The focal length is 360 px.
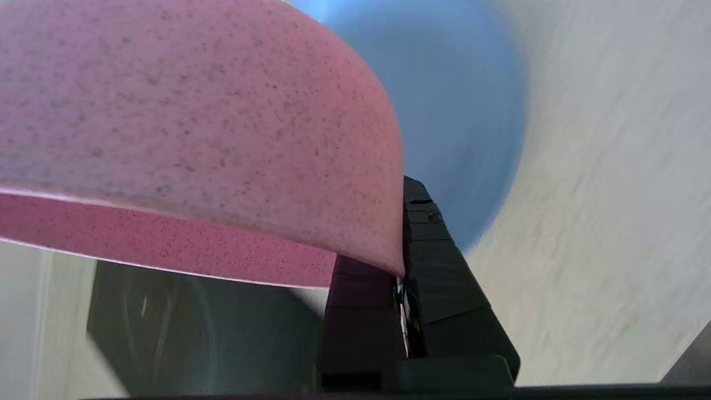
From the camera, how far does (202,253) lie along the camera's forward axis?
181 millimetres

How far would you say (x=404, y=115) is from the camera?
0.214 metres

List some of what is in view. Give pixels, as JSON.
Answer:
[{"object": "pink bowl", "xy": [194, 128]}, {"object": "light-blue plate", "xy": [460, 111]}]

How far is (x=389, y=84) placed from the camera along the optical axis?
21.7 centimetres

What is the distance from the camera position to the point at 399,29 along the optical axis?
0.680ft
